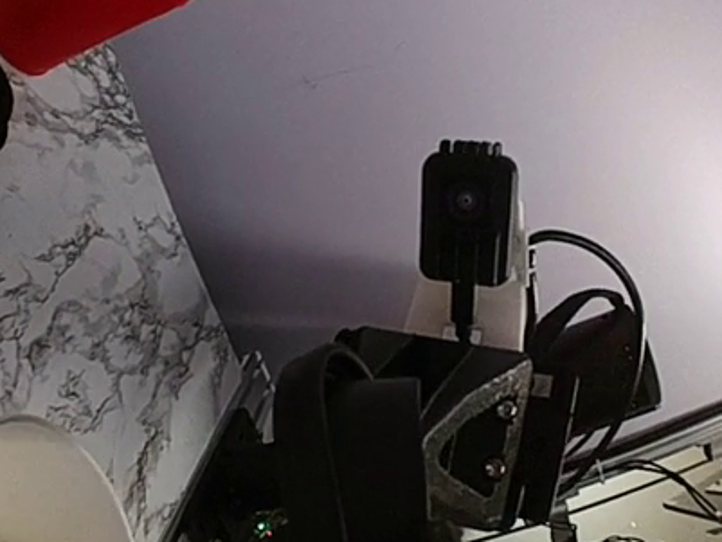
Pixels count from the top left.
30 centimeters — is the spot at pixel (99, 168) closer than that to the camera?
Nope
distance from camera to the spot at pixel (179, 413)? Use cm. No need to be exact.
Roughly 49 centimeters from the viewpoint.
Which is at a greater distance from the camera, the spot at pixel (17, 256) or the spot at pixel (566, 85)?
The more distant is the spot at pixel (566, 85).
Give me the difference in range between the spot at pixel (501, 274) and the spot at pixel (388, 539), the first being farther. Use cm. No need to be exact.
Depth difference is 13 centimeters.
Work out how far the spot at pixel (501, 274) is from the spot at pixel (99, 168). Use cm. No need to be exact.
approx 39 centimeters
